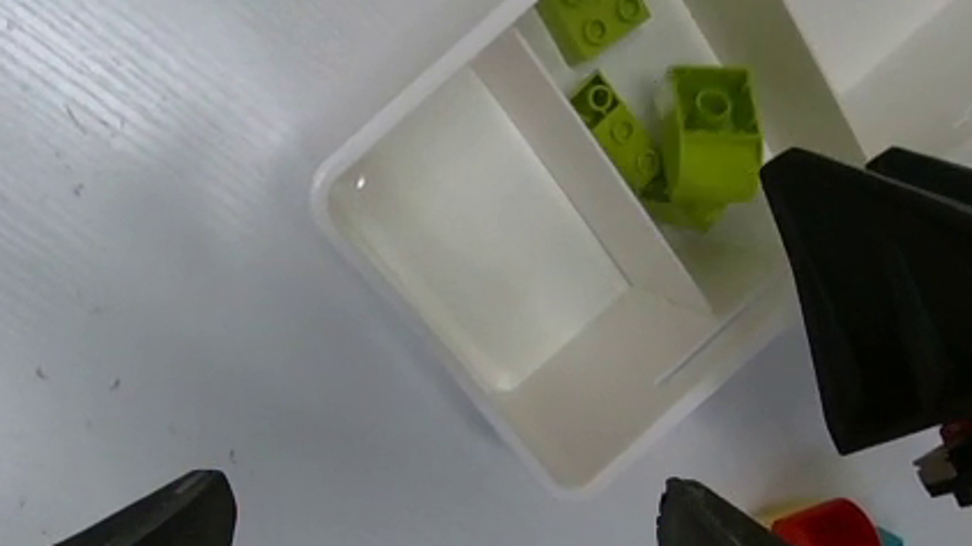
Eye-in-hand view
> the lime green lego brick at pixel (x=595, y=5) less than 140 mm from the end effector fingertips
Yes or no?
No.
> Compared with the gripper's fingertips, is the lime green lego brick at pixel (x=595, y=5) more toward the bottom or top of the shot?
Top.
